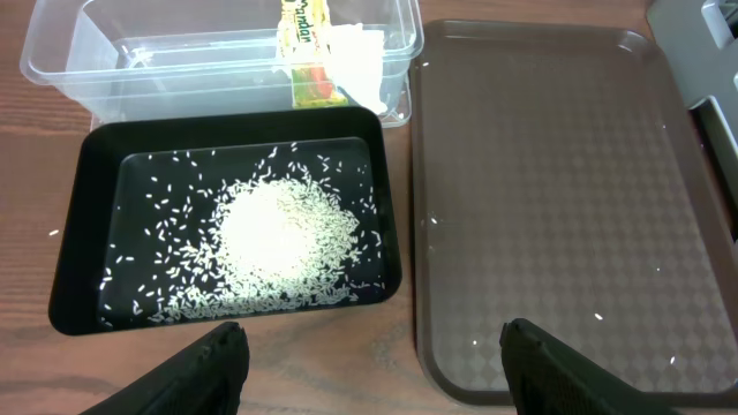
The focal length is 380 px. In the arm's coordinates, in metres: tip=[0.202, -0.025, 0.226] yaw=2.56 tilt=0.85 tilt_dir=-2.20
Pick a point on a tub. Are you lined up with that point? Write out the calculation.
Tub: pixel (69, 58)
Where the gripper would land if lowered vertically: (353, 357)
Offset right in the image ~ -0.256 m
Offset up in the image ~ 0.238 m
Image right, in the arm's axes = (cos(yaw), sin(yaw)) = (cos(2.56), sin(2.56)) = (-0.836, 0.549)
Image up, in the arm's axes = (-sin(yaw), cos(yaw)) = (-0.549, -0.836)
Move = offset right * image right + offset up * image up = -0.256 * (-0.836, 0.549) + 0.238 * (-0.549, -0.836) = (0.083, -0.340) m
Goal = tip + move = (0.202, -0.025) + (0.083, -0.340) = (0.285, -0.365) m
Distance to move = sqrt(0.083**2 + (-0.340)**2) = 0.350 m
Lined up (within 0.02 m)? 0.350 >= 0.02, so no
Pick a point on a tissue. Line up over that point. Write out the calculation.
Tissue: pixel (360, 57)
Where the gripper would land if lowered vertically: (353, 357)
Offset right in the image ~ -0.003 m
Offset up in the image ~ 0.228 m
Image right, in the arm's axes = (cos(yaw), sin(yaw)) = (cos(2.56), sin(2.56)) = (-0.836, 0.549)
Image up, in the arm's axes = (-sin(yaw), cos(yaw)) = (-0.549, -0.836)
Move = offset right * image right + offset up * image up = -0.003 * (-0.836, 0.549) + 0.228 * (-0.549, -0.836) = (-0.123, -0.192) m
Goal = tip + move = (0.202, -0.025) + (-0.123, -0.192) = (0.079, -0.217) m
Distance to move = sqrt((-0.123)**2 + (-0.192)**2) = 0.228 m
Lined up before the move (within 0.02 m)? 0.228 >= 0.02, so no
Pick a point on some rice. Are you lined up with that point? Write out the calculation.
Rice: pixel (277, 240)
Where the gripper would land if lowered vertically: (353, 357)
Offset right in the image ~ -0.072 m
Offset up in the image ~ 0.099 m
Image right, in the arm's axes = (cos(yaw), sin(yaw)) = (cos(2.56), sin(2.56)) = (-0.836, 0.549)
Image up, in the arm's axes = (-sin(yaw), cos(yaw)) = (-0.549, -0.836)
Move = offset right * image right + offset up * image up = -0.072 * (-0.836, 0.549) + 0.099 * (-0.549, -0.836) = (0.006, -0.122) m
Goal = tip + move = (0.202, -0.025) + (0.006, -0.122) = (0.208, -0.147) m
Distance to move = sqrt(0.006**2 + (-0.122)**2) = 0.122 m
Lined up (within 0.02 m)? 0.122 >= 0.02, so no
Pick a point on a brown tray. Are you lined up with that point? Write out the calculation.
Brown tray: pixel (554, 161)
Where the gripper would land if lowered vertically: (353, 357)
Offset right in the image ~ 0.198 m
Offset up in the image ~ 0.188 m
Image right, in the arm's axes = (cos(yaw), sin(yaw)) = (cos(2.56), sin(2.56)) = (-0.836, 0.549)
Image up, in the arm's axes = (-sin(yaw), cos(yaw)) = (-0.549, -0.836)
Move = offset right * image right + offset up * image up = 0.198 * (-0.836, 0.549) + 0.188 * (-0.549, -0.836) = (-0.269, -0.048) m
Goal = tip + move = (0.202, -0.025) + (-0.269, -0.048) = (-0.067, -0.073) m
Distance to move = sqrt((-0.269)**2 + (-0.048)**2) = 0.273 m
Lined up (within 0.02 m)? 0.273 >= 0.02, so no
